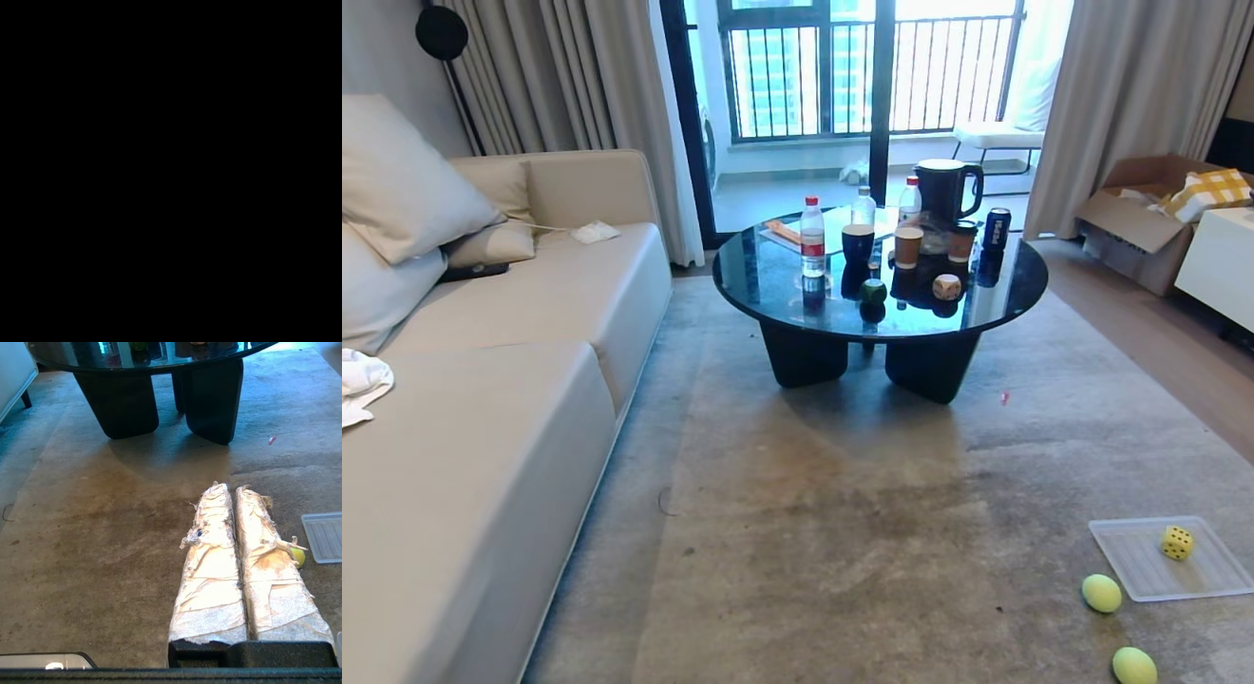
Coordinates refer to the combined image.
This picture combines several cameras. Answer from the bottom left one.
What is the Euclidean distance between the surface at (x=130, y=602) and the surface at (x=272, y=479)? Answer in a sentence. From the surface at (x=130, y=602) to the surface at (x=272, y=479) it is 0.65 m.
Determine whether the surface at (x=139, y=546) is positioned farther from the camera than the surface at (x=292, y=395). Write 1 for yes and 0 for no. 0
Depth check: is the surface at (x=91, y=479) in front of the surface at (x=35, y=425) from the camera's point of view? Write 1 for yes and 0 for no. 1
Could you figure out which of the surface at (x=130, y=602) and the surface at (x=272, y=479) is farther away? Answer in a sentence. Of the pair the surface at (x=130, y=602) and the surface at (x=272, y=479), the one farther out is the surface at (x=272, y=479).
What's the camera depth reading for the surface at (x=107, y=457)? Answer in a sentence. The distance between the lens and the surface at (x=107, y=457) is 1.33 m.
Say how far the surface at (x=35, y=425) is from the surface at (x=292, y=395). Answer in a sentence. The Euclidean distance from the surface at (x=35, y=425) to the surface at (x=292, y=395) measures 1.31 m.
